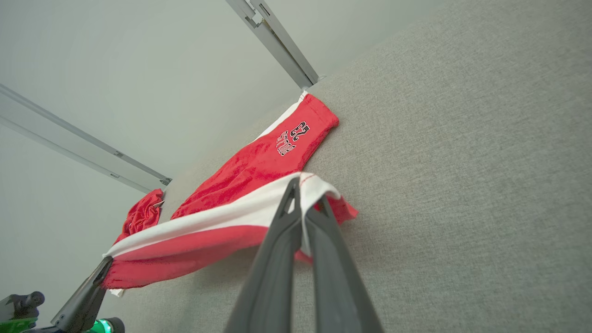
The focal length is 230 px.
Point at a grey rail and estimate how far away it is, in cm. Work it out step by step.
Position in the image: (277, 41)
Endpoints: (264, 46), (285, 29)
Span in the image = sqrt((285 - 264)^2 + (46 - 29)^2) = 27 px
Real span: about 7.9 cm
Depth = focal length * real span / span in the image = 230 * 7.9 / 27 = 67.3 cm
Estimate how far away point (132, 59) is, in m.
0.75
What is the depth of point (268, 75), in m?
0.75
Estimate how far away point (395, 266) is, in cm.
18.4
